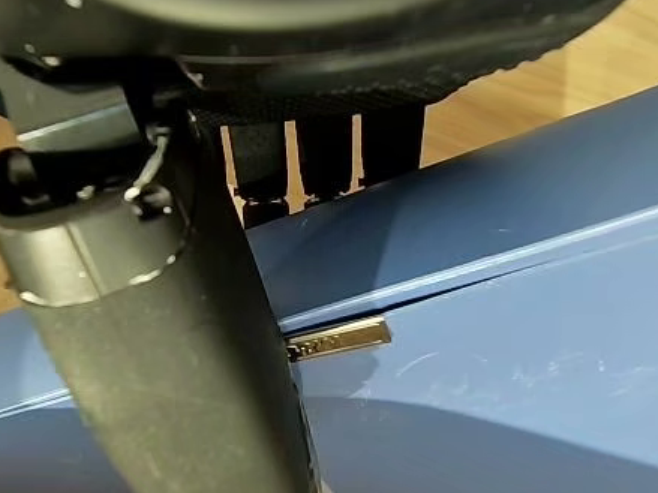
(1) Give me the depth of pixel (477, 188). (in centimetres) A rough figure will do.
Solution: 9 centimetres
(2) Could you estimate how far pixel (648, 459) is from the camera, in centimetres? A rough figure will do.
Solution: 12 centimetres
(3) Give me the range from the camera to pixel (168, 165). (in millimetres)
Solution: 51 millimetres
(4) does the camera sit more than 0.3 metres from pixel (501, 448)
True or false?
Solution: false
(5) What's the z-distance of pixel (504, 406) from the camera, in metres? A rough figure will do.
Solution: 0.11 metres
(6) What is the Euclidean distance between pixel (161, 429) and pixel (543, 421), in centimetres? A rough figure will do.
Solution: 9 centimetres
